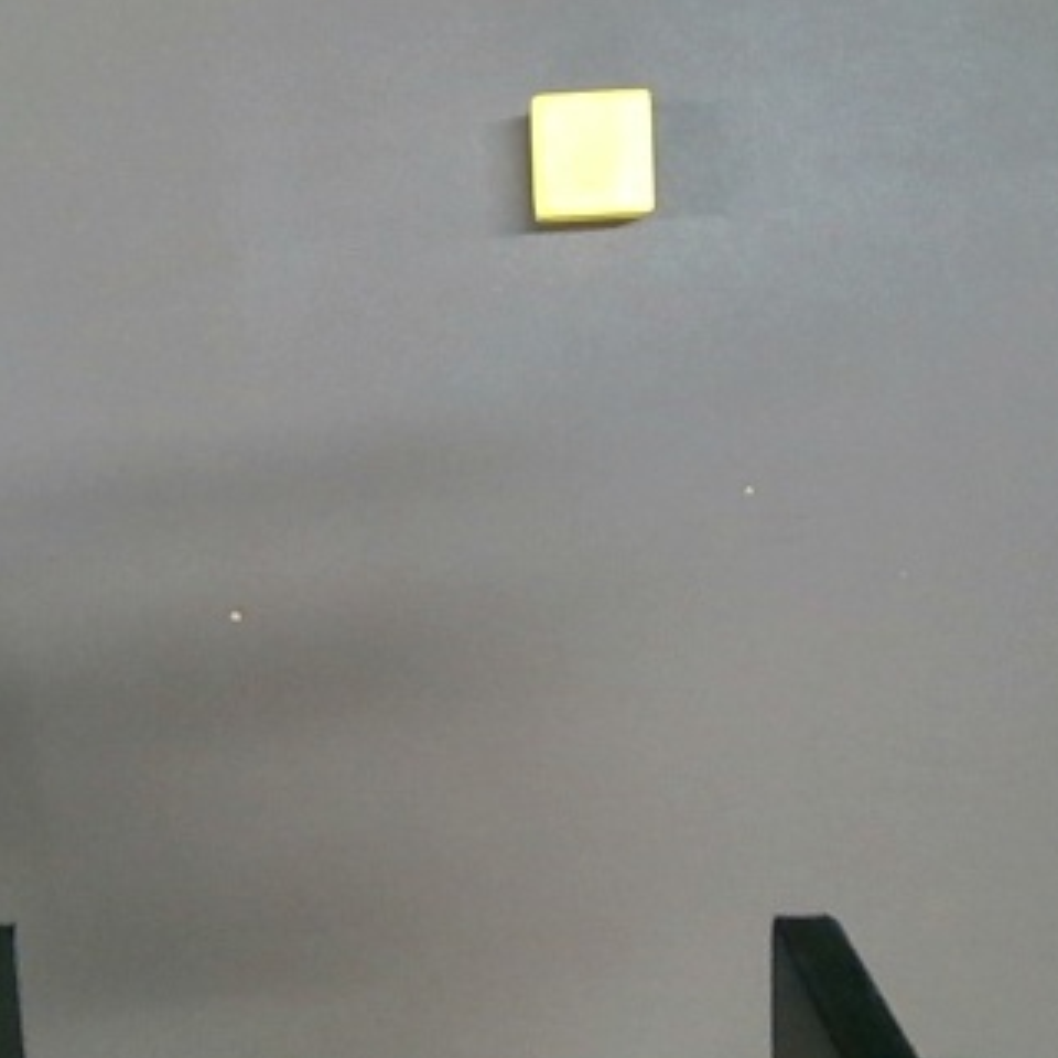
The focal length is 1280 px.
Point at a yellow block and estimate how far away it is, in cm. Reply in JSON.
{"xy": [593, 150], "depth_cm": 51.4}
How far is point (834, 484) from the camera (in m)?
0.573
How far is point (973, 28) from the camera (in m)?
0.544
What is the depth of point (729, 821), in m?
0.598
